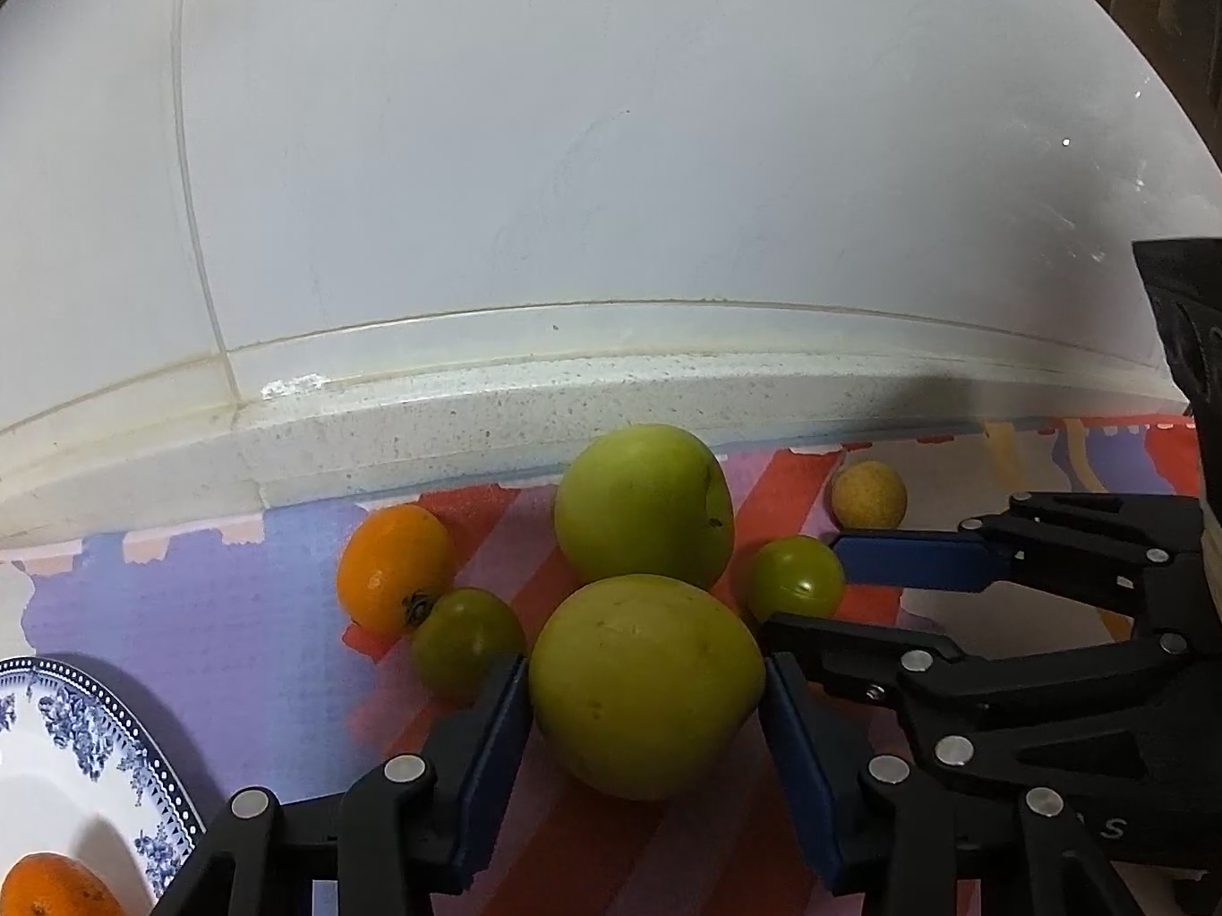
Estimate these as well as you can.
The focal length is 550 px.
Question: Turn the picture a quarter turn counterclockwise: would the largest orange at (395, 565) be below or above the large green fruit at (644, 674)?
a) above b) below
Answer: b

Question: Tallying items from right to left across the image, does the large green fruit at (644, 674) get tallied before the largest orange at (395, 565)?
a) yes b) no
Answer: a

